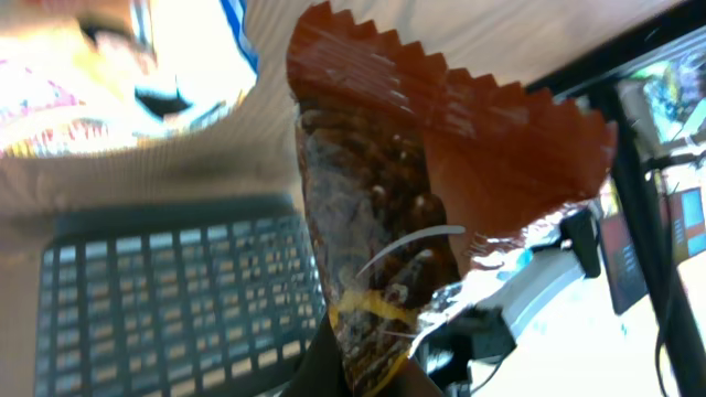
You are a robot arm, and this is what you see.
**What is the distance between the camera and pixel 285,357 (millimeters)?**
around 481 millimeters

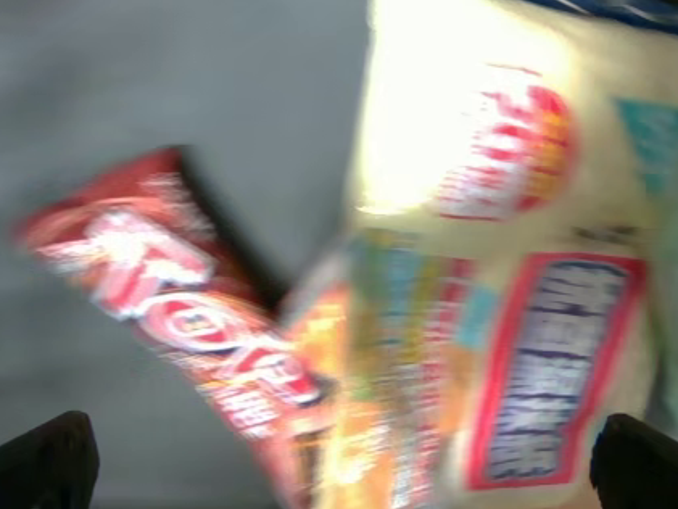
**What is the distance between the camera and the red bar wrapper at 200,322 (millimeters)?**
around 174 millimeters

